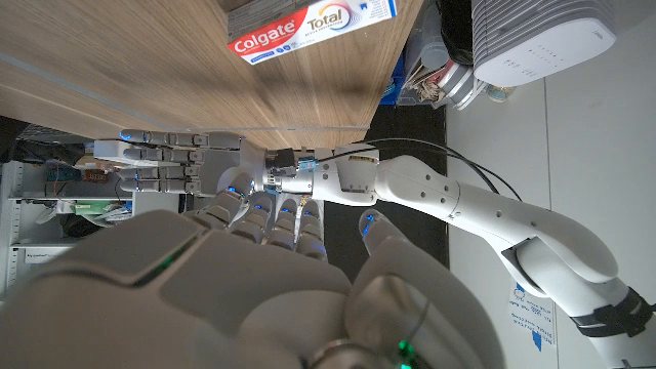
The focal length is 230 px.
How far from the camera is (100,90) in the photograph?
0.34m

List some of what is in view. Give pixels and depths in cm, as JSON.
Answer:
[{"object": "toothpaste", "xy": [312, 29], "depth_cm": 18.3}]

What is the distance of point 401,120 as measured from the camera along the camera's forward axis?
179.4 centimetres

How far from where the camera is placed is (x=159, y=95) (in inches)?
14.02

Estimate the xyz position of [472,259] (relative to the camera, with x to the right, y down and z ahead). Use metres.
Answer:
(0.925, 0.401, 1.415)

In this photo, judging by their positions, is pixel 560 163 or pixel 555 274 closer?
pixel 555 274

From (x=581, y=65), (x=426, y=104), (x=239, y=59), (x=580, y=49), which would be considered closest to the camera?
(x=239, y=59)

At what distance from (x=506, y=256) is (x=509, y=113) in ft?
3.89

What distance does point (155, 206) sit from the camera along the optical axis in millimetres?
1543

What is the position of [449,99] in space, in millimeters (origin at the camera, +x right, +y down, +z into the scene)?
(820, -543, 1480)

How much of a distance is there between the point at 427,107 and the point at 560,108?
0.89m

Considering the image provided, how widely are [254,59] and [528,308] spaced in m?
1.43

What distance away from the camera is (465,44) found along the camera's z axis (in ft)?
3.42

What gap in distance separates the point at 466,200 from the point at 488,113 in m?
1.33

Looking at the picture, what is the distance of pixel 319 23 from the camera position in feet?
0.58

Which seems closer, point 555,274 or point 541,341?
point 555,274

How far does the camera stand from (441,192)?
0.33m

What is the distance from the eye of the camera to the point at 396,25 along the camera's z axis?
0.711ft
